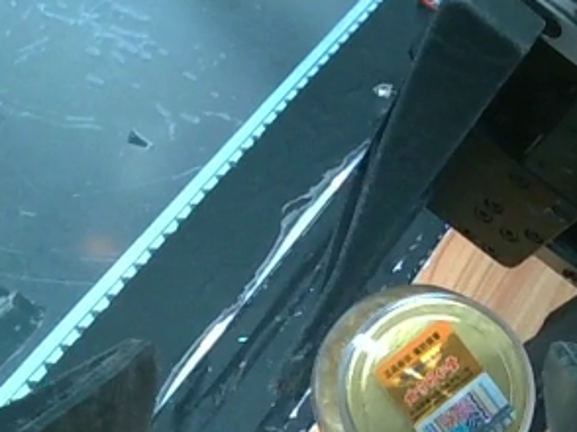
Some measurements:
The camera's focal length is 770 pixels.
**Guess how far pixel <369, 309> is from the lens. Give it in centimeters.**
15.9 cm

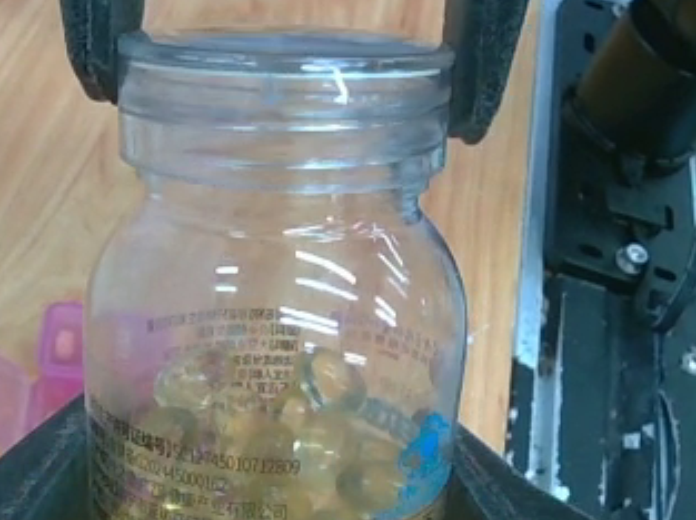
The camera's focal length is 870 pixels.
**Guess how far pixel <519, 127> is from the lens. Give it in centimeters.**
44.0 cm

